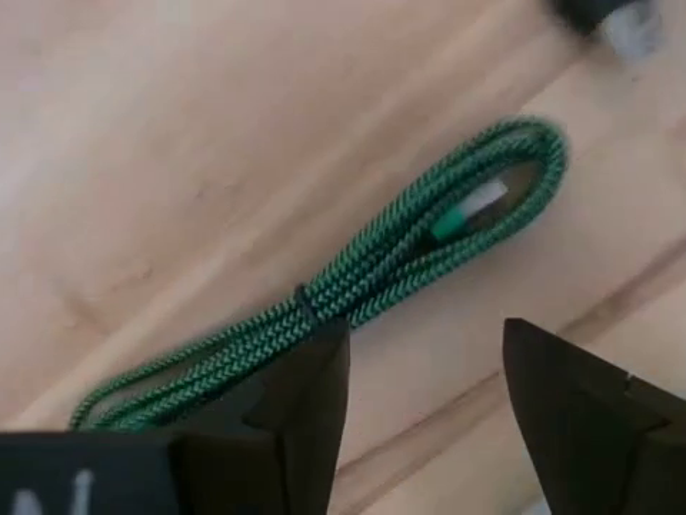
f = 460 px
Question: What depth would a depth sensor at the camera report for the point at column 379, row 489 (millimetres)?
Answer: 153

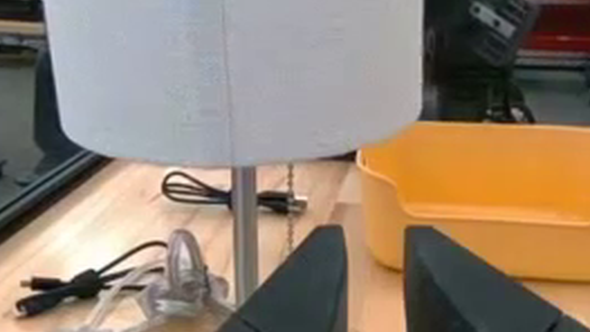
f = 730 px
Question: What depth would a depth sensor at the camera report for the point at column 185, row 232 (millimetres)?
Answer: 421

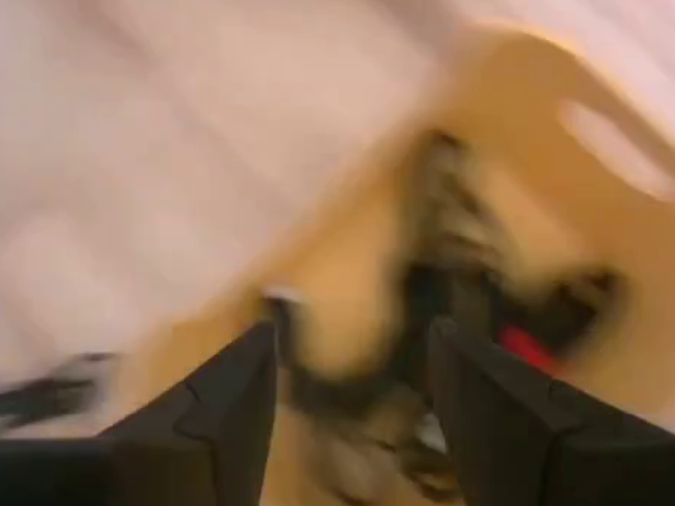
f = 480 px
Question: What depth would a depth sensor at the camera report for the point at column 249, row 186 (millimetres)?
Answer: 250

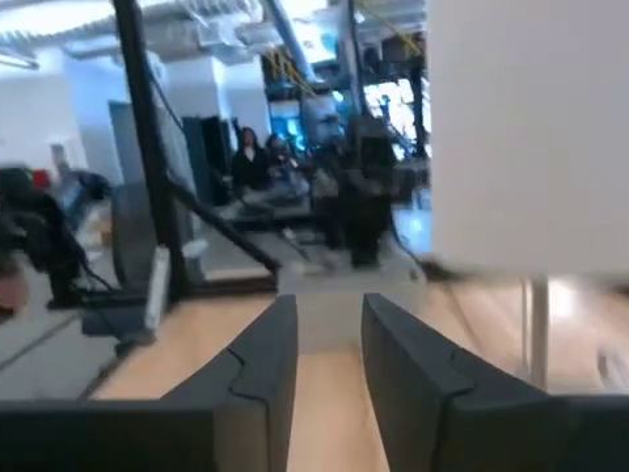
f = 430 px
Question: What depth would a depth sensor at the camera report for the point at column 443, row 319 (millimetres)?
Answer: 628

